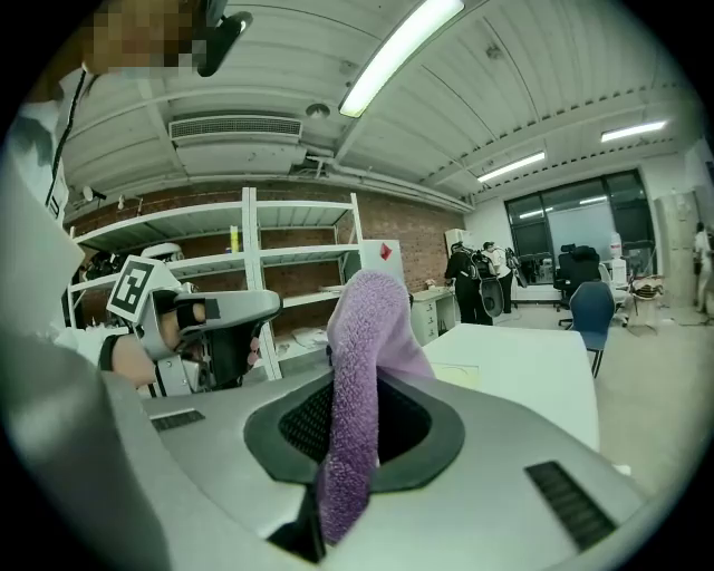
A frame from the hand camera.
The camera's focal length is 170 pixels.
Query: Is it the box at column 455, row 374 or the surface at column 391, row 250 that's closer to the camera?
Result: The closer one is the box at column 455, row 374.
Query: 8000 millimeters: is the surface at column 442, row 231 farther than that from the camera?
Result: no
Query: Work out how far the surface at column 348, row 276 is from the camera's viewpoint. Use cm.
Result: That's 211.4 centimeters.
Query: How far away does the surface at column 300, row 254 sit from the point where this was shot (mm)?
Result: 1559 millimeters.
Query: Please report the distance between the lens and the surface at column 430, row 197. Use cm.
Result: Roughly 299.6 centimeters.
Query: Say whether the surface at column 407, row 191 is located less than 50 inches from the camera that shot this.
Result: no
